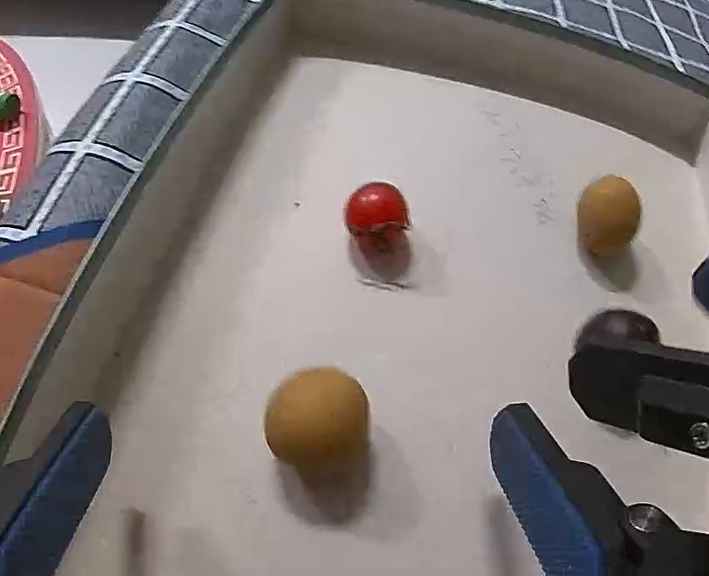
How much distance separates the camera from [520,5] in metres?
0.267

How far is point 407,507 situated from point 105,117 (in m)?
0.178

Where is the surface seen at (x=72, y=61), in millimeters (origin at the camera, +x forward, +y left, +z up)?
(1019, 646, 526)

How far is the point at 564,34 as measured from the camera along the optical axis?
0.200 m

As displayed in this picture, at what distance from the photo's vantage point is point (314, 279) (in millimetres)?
163

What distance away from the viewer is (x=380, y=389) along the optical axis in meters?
0.147

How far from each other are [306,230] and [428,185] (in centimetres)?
4.8

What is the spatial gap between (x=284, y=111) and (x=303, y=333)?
3.81 inches

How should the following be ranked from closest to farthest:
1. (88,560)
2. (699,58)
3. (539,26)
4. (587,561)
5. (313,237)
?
1. (587,561)
2. (88,560)
3. (313,237)
4. (539,26)
5. (699,58)

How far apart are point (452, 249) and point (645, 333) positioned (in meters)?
0.068

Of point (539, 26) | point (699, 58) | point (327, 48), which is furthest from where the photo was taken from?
point (699, 58)

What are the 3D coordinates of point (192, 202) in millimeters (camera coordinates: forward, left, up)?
(172, 55, 29)

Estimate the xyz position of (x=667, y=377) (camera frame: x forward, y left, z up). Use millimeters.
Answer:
(87, -60, -17)

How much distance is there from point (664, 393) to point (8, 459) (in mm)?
141

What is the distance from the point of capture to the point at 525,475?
0.095m

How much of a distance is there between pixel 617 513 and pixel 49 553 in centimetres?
9.3

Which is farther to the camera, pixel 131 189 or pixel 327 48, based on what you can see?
pixel 327 48

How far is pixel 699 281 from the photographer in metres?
0.145

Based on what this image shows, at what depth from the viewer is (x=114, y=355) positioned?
0.474ft

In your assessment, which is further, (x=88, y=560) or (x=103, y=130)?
(x=103, y=130)

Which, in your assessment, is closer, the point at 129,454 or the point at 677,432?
the point at 677,432

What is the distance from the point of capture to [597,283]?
17.2cm

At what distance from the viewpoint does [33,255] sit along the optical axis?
155mm
